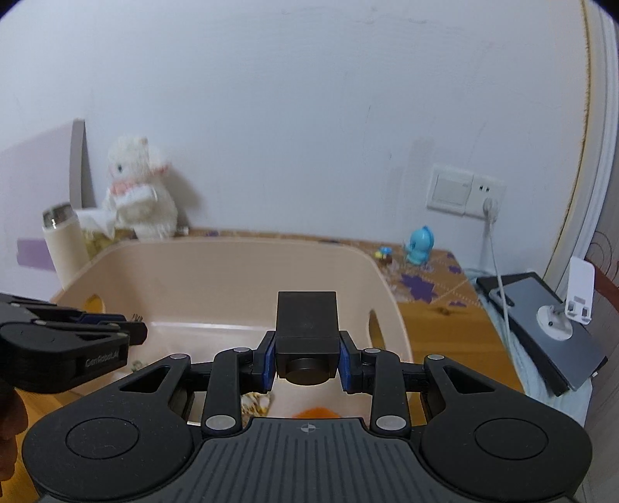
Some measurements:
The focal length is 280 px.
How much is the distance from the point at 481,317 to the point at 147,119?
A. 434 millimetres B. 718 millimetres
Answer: B.
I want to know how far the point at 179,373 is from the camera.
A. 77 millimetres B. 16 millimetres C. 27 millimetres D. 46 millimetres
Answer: A.
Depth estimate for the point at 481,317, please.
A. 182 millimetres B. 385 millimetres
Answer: B.
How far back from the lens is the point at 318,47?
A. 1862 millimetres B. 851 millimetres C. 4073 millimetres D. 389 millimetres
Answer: D.
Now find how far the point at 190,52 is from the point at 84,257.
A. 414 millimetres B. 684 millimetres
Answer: A.
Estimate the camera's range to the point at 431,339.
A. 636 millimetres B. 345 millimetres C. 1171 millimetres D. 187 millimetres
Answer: B.
